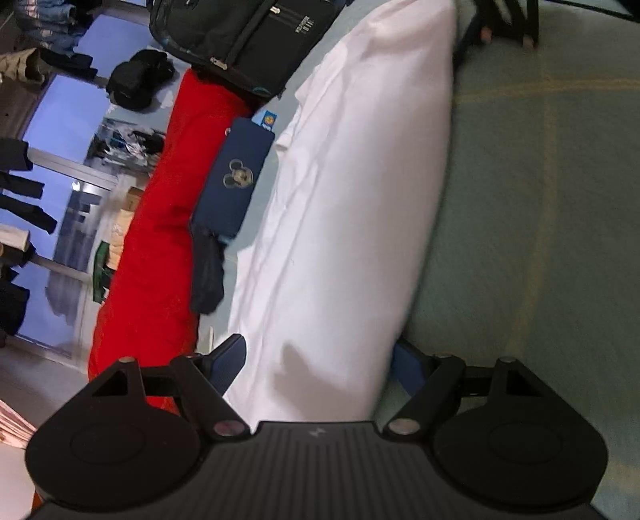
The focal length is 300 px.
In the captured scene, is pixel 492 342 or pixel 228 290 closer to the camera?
pixel 492 342

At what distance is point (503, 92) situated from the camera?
11.9 centimetres

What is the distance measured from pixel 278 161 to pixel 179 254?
0.284 m

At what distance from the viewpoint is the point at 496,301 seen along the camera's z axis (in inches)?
4.26

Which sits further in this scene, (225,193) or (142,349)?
(142,349)

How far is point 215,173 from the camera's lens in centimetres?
44.6

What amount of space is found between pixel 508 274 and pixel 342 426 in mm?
92

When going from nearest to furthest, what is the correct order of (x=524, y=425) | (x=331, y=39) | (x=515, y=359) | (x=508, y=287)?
1. (x=524, y=425)
2. (x=515, y=359)
3. (x=508, y=287)
4. (x=331, y=39)

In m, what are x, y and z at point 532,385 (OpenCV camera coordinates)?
(0.067, 0.036, 0.071)

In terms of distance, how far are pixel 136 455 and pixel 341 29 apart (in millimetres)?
574

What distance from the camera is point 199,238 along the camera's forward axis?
0.514m

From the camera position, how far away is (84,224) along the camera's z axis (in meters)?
1.827

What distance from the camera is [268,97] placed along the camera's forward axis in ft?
1.919

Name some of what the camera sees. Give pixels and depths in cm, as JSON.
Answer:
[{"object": "pale green bed sheet", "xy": [541, 224], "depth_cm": 9.7}]

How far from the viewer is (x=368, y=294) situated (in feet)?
0.520

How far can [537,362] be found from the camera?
0.085m

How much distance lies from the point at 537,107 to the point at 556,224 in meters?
0.065

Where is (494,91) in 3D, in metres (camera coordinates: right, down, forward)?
(0.101, -0.102, 0.125)
